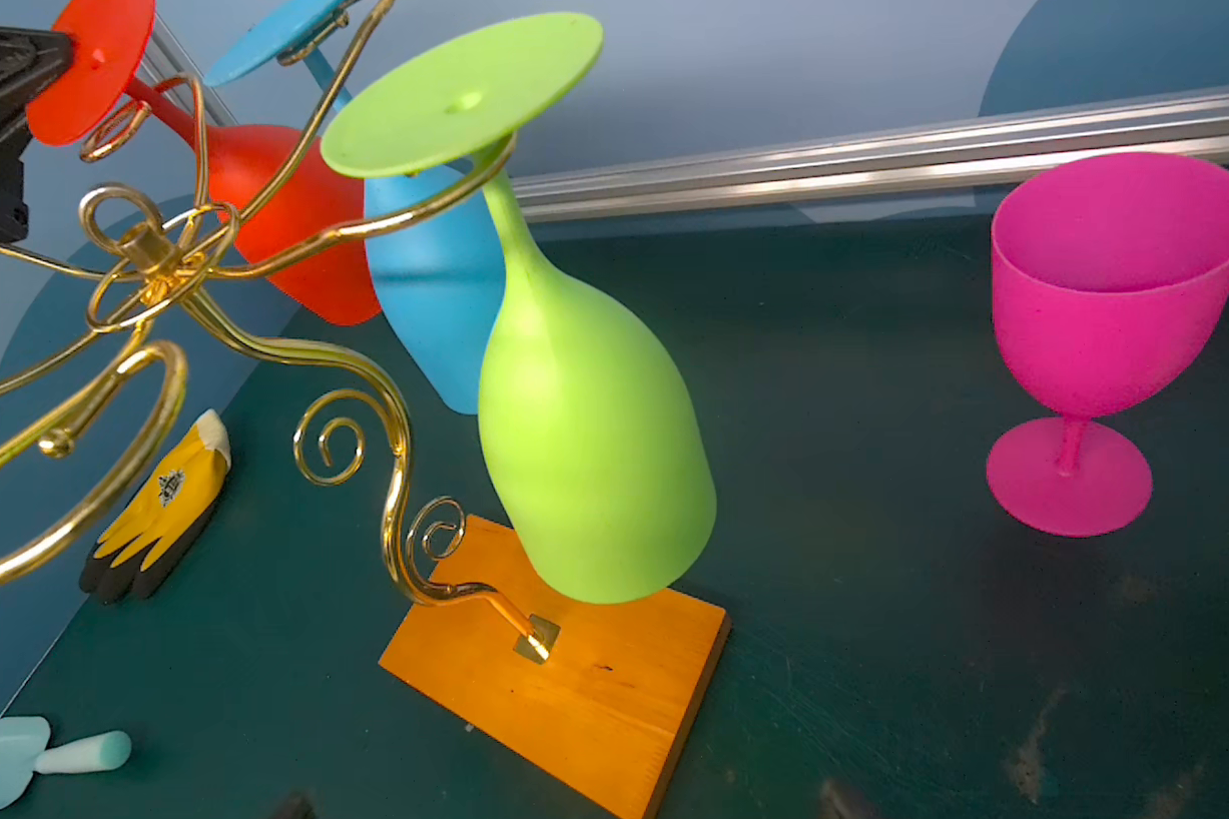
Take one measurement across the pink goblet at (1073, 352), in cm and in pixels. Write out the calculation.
Physical size: about 18.3 cm
Opposite edges: (1009, 513), (1153, 153)
Size in the image = sqrt((1153 - 1009)^2 + (513 - 153)^2) = 388 px
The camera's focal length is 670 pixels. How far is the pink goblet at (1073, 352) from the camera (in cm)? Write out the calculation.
Distance = focal length * physical size / size in the image = 670 * 18.3 / 388 = 31.6 cm
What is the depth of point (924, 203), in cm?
51.8
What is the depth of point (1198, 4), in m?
0.394
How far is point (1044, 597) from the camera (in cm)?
35.3
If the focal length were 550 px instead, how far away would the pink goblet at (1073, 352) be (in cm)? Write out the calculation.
Distance = focal length * physical size / size in the image = 550 * 18.3 / 388 = 25.9 cm
